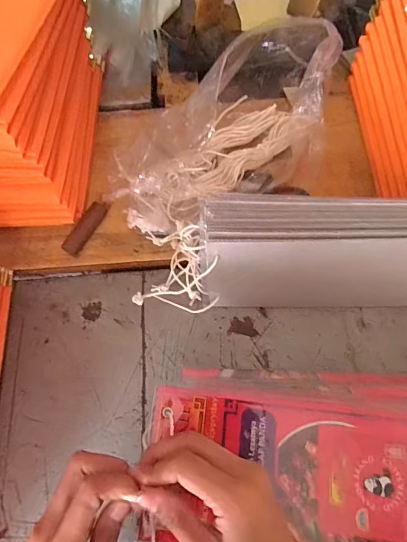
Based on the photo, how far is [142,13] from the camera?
0.533 m

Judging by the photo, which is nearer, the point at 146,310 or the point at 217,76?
the point at 217,76

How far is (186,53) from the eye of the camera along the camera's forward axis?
1.629ft

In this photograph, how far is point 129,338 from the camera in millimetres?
396

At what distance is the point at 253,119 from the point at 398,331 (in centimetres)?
29.5

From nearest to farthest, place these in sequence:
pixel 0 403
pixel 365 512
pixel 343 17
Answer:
1. pixel 365 512
2. pixel 0 403
3. pixel 343 17

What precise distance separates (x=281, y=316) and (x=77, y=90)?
34.3 centimetres

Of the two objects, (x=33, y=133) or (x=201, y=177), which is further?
(x=201, y=177)

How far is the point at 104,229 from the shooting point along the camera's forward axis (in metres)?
0.423

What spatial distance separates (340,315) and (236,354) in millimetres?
120

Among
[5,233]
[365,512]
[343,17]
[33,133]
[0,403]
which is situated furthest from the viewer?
[343,17]

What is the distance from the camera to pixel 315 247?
390 millimetres

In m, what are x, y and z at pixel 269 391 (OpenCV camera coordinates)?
(0.058, 0.106, 0.321)

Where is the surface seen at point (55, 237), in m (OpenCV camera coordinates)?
(-0.171, -0.038, 0.420)

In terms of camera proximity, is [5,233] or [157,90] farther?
[157,90]

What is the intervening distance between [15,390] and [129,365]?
0.391ft

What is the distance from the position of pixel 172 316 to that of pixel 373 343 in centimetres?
21.6

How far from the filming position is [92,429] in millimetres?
365

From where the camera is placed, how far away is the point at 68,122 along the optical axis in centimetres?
39.4

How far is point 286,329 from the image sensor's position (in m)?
0.392

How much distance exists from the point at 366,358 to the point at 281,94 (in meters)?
0.348

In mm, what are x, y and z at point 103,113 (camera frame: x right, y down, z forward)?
(-133, -210, 487)

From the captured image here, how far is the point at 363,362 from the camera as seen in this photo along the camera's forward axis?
0.376 m
